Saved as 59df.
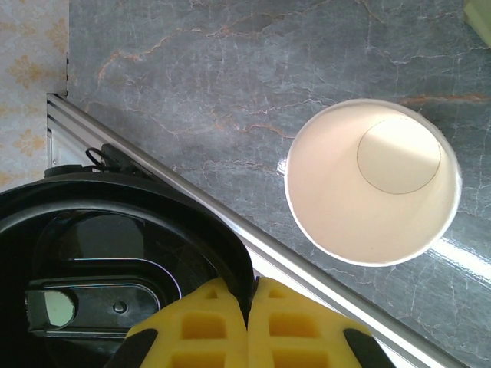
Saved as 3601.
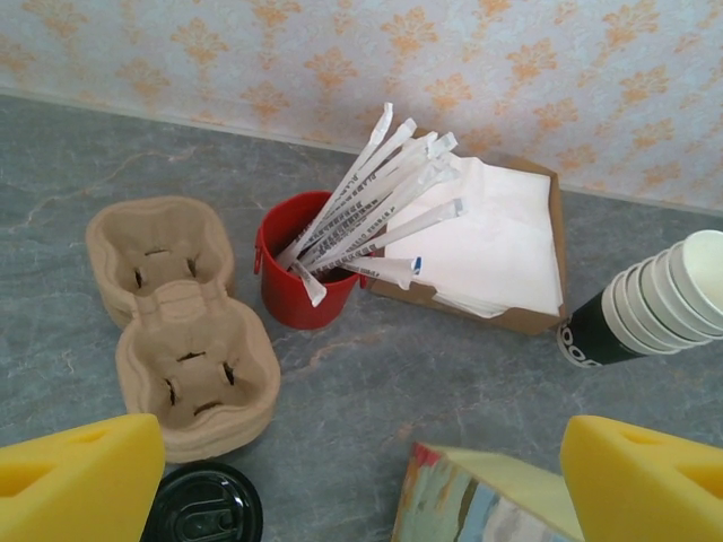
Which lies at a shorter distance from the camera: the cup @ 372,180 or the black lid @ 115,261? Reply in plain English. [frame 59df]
Weighing the cup @ 372,180 against the black lid @ 115,261 for camera distance, the nearer is the black lid.
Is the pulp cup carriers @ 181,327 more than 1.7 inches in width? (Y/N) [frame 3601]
Y.
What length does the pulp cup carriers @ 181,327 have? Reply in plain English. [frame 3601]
The length of the pulp cup carriers @ 181,327 is about 9 inches.
